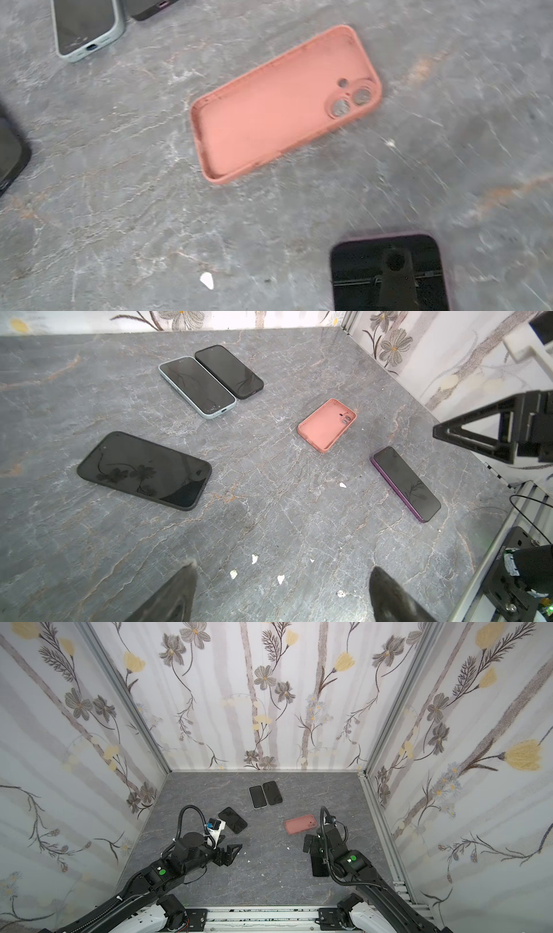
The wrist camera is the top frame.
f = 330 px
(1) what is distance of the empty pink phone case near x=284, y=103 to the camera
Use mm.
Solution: Estimated at 260 mm.
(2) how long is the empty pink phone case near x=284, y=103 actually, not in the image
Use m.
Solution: close to 0.154 m
